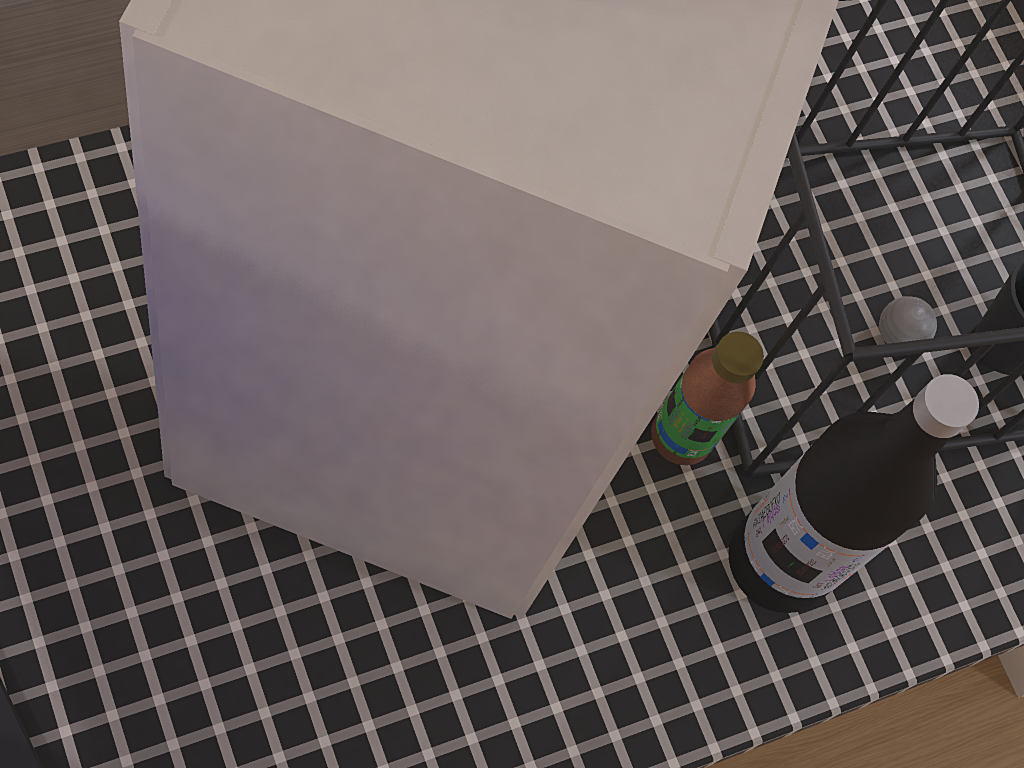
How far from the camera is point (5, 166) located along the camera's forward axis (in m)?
1.20

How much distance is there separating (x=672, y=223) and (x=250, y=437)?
416mm

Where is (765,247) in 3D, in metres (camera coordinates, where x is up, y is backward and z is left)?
(0.102, -1.268, -0.189)

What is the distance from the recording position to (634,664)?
1.13m

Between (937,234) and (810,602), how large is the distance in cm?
32.6

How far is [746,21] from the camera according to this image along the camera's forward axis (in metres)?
0.69

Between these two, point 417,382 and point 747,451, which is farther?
point 747,451

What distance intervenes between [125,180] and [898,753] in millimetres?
1102

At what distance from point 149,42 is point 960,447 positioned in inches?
29.95

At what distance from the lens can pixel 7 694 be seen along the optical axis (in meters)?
1.05

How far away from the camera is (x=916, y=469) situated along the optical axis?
955mm

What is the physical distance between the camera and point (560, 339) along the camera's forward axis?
0.74 meters

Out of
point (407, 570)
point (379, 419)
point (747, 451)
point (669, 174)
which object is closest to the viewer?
point (669, 174)

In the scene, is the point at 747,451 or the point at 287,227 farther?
the point at 747,451

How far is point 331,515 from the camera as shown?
1070 millimetres

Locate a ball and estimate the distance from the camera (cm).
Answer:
[907,320], 121.9 cm

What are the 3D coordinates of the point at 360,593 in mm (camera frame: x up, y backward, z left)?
(-138, -1122, 100)

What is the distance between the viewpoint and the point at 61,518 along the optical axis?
3.640 ft
